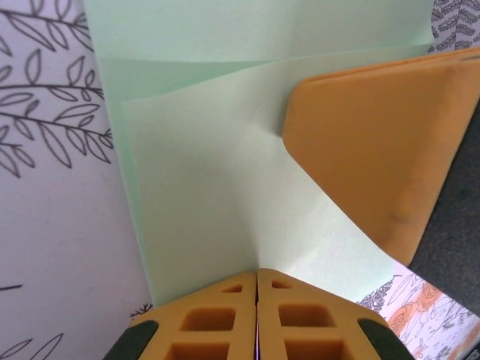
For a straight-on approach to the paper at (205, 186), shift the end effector 1 cm to the left and 4 cm up.
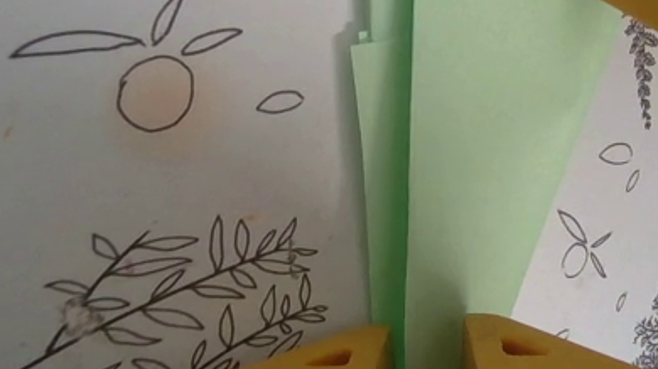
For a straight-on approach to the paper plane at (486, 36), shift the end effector 1 cm to the right and 4 cm up.
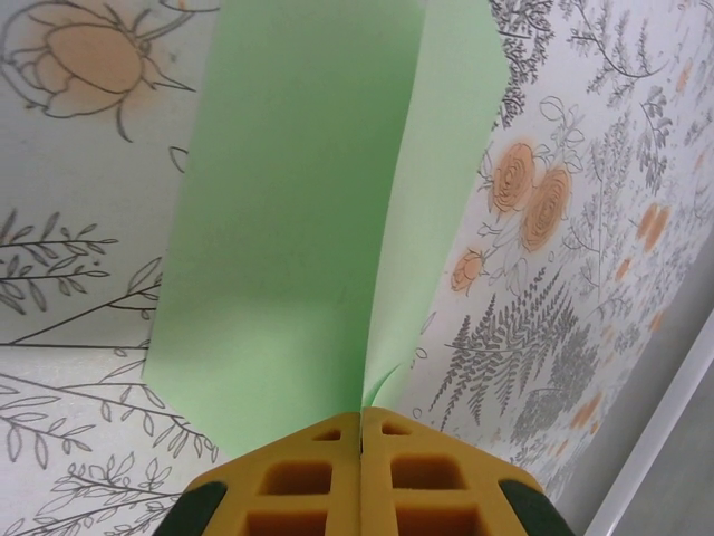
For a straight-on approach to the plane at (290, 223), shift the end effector 2 cm to the left and 4 cm up.
